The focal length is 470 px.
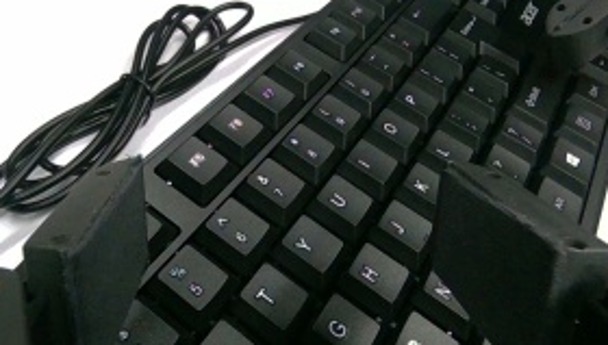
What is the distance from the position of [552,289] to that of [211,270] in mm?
77

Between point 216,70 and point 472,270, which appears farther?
point 216,70

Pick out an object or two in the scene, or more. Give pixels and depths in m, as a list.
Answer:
- keyboard (396, 150): 0.164 m

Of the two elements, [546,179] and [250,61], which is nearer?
[546,179]

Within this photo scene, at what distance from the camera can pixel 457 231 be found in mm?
92

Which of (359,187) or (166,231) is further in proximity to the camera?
(359,187)

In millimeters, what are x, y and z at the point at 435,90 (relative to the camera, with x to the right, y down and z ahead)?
(50, -32, 187)

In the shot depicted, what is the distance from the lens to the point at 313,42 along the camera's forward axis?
0.190 meters

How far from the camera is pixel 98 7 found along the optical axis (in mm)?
201

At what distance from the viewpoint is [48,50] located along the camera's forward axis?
17.9cm

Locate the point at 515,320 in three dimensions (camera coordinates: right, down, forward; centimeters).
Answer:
(3.2, 2.3, 7.7)

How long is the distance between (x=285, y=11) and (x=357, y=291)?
5.82 inches

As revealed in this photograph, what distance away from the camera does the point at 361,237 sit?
0.146 m

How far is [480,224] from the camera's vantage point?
0.278ft

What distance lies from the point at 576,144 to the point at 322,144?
101 millimetres

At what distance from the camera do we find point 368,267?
0.437ft

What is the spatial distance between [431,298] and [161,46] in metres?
0.131

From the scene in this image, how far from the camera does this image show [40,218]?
0.137m
